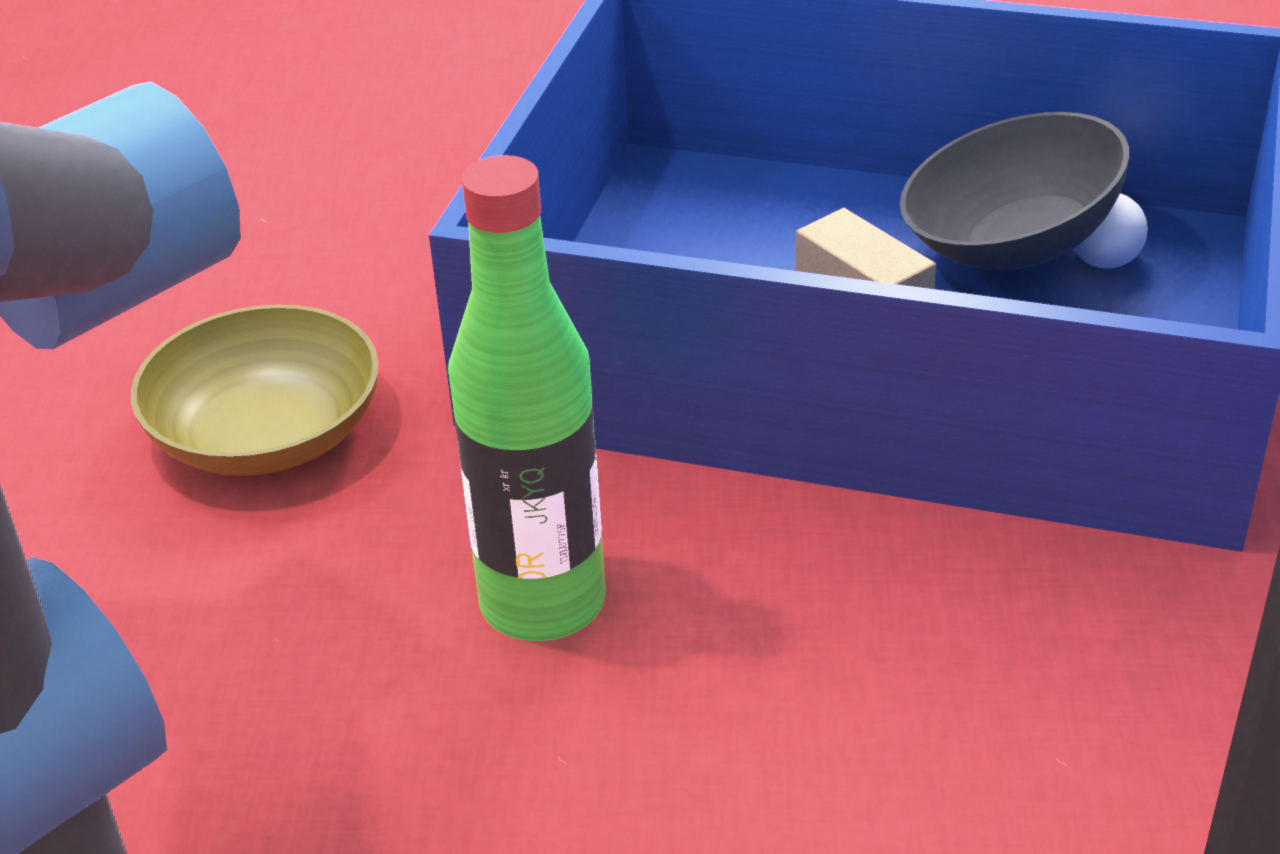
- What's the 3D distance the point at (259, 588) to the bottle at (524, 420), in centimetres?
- 19.5 cm
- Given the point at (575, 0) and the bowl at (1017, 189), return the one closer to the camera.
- the bowl at (1017, 189)
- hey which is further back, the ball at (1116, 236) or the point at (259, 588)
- the ball at (1116, 236)
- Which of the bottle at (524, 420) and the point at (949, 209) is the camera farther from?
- the point at (949, 209)
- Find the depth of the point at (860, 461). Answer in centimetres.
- 91.4 cm
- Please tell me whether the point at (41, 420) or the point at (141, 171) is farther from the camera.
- the point at (41, 420)
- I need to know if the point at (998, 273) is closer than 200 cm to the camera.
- yes
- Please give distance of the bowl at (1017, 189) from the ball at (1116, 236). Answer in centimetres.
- 7.0 cm
